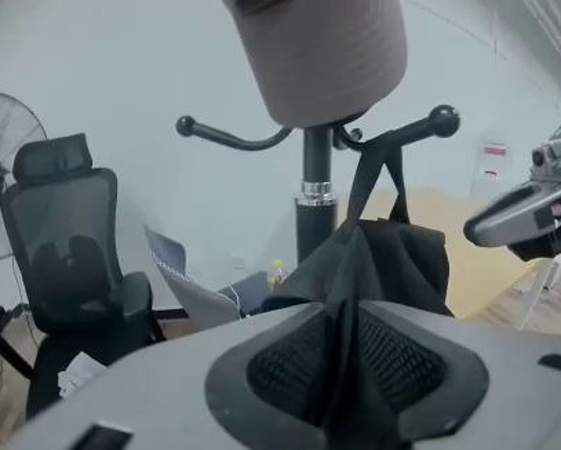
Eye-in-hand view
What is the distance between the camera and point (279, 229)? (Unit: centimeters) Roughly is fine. 127 centimeters
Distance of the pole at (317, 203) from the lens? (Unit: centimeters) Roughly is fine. 21 centimeters
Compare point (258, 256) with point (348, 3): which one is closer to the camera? point (348, 3)
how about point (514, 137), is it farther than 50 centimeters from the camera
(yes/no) yes
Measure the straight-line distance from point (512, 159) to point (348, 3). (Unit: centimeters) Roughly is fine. 204 centimeters
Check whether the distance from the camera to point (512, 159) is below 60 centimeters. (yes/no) no
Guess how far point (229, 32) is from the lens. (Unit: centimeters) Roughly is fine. 84 centimeters
